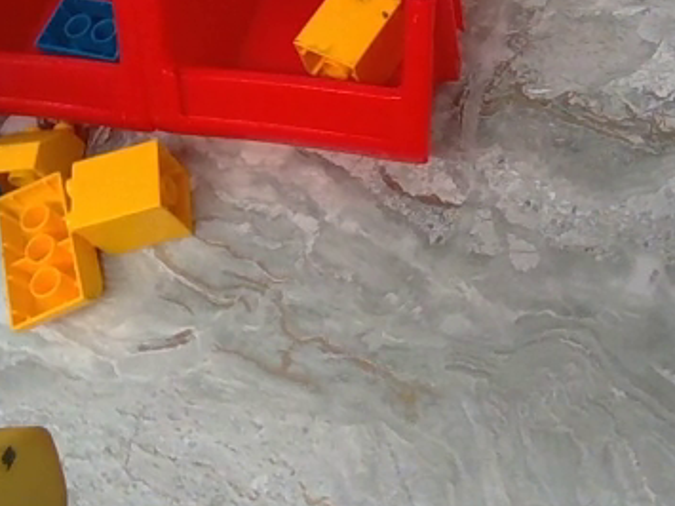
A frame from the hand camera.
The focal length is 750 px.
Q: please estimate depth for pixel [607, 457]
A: Roughly 10.1 in.
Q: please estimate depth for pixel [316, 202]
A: Roughly 12.7 in.
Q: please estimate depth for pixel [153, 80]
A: Roughly 12.1 in.
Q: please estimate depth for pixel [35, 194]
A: Roughly 13.2 in.
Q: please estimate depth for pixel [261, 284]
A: Roughly 12.4 in.
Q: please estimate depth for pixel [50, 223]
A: Roughly 12.9 in.
